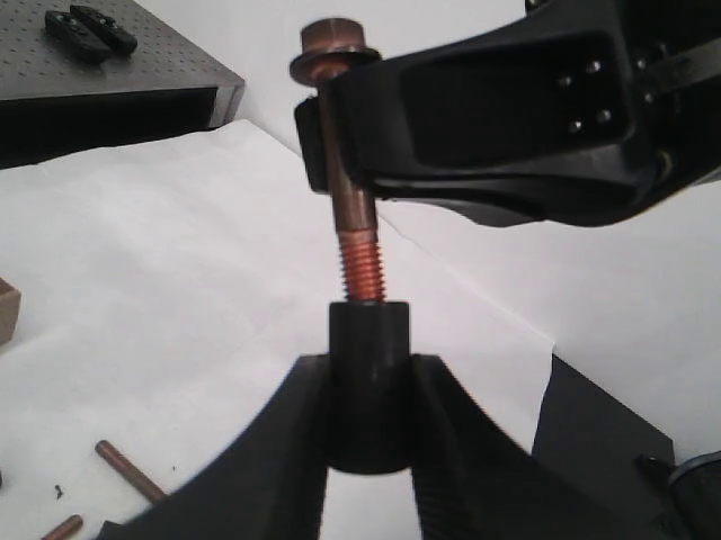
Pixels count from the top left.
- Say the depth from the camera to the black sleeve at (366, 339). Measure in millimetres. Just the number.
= 110
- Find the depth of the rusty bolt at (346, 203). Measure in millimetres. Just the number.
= 119
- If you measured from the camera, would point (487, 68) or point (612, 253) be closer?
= point (487, 68)
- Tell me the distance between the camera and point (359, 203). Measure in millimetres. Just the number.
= 119
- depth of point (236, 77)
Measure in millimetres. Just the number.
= 861
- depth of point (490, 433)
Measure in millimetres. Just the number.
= 84
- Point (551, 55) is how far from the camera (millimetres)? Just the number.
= 122
